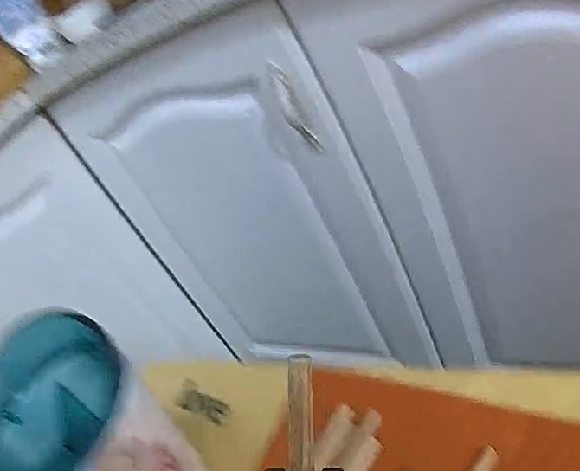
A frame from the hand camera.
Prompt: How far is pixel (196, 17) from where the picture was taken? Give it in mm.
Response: In this image, the depth of pixel (196, 17) is roughly 538 mm.

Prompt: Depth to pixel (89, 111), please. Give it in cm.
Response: From the viewpoint of this photo, pixel (89, 111) is 72.9 cm away.

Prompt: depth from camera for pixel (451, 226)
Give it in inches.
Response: The estimated depth of pixel (451, 226) from the camera is 23.7 in.

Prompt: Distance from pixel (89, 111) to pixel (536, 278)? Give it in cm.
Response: Taking depth into account, pixel (536, 278) and pixel (89, 111) are 63.9 cm apart.

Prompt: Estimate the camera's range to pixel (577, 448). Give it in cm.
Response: Measured from the camera, pixel (577, 448) is 23.7 cm away.

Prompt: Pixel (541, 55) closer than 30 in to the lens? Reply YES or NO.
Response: YES

